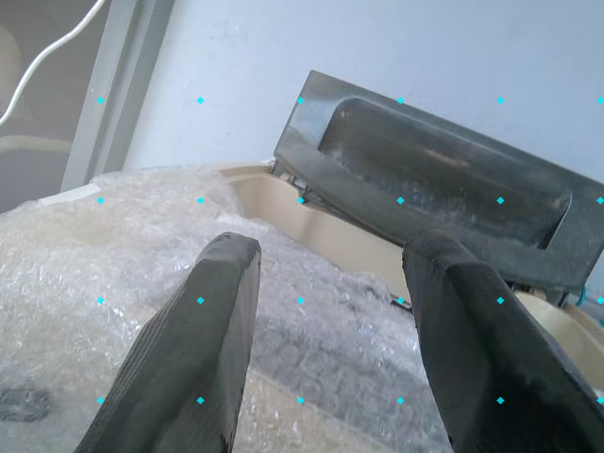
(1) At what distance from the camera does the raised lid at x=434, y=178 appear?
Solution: 51.6 centimetres
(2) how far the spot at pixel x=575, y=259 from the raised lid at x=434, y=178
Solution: 19.4 centimetres
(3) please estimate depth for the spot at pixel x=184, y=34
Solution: 74.5 centimetres
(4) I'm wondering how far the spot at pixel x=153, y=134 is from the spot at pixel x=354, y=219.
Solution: 49.7 centimetres
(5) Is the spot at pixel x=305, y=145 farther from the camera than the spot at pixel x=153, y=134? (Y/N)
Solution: N
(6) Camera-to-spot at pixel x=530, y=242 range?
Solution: 48.3 centimetres
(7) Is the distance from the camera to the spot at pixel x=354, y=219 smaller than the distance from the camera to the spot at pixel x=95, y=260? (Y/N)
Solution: N
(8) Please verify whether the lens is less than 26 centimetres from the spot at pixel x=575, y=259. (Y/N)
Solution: N
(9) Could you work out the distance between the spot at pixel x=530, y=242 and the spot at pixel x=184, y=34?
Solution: 69.8 centimetres
